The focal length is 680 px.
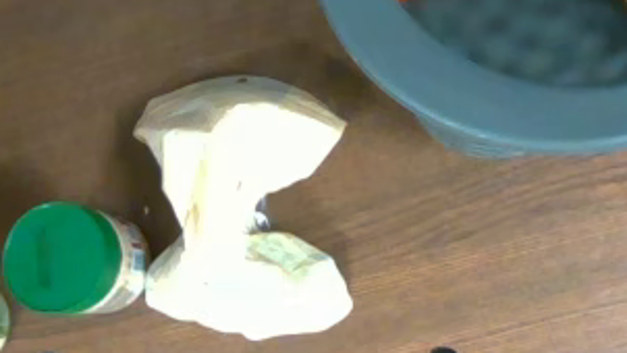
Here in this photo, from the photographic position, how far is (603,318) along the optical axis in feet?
1.408

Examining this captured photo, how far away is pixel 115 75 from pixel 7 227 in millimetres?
138

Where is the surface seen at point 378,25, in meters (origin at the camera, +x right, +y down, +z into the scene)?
(0.018, -0.042, 0.190)

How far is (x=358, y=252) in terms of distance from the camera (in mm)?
454

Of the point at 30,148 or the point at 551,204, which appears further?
the point at 30,148

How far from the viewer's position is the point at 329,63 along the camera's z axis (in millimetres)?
480

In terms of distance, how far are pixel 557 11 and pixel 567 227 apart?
14.0 cm

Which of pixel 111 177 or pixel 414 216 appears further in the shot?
pixel 111 177

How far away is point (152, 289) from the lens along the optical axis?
0.448m

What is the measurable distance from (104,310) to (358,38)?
31.1 centimetres

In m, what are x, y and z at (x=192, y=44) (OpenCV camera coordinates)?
(-0.091, -0.098, 0.496)

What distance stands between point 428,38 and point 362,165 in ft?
0.915

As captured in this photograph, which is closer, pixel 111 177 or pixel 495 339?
pixel 495 339

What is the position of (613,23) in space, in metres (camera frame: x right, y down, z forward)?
(0.191, -0.098, 0.435)

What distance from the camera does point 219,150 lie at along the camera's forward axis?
40.3cm

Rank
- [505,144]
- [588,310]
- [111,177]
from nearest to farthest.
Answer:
[505,144] < [588,310] < [111,177]

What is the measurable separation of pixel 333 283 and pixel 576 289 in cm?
15.3

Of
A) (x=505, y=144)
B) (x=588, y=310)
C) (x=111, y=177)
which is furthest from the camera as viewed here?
(x=111, y=177)

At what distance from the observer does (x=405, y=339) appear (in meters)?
0.441

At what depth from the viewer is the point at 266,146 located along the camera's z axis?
1.373ft

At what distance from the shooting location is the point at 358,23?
0.191 metres

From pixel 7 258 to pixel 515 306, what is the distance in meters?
0.315

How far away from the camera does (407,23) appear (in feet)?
0.620
